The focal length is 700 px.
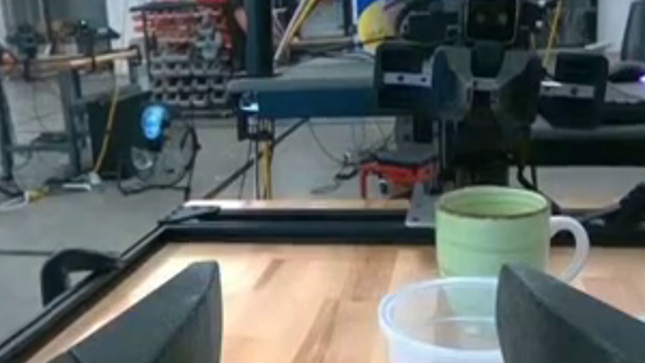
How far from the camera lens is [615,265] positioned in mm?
512

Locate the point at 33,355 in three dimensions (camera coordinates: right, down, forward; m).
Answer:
(-0.193, 0.116, 0.458)

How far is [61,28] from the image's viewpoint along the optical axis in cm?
382.3

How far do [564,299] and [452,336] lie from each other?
28.0 centimetres

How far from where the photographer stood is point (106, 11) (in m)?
4.12

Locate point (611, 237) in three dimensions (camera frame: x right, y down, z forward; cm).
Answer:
(23.1, 4.5, 56.4)

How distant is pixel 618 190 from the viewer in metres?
0.73

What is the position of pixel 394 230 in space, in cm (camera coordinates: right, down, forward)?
(6.0, 4.1, 58.7)

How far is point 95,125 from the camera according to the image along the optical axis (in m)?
3.48

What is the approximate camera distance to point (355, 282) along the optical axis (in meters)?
0.52

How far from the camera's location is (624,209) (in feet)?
1.88

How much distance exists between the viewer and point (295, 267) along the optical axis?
54.5 centimetres

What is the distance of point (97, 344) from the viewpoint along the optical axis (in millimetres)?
76

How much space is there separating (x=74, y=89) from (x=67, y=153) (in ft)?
1.09

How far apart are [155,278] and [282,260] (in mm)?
101
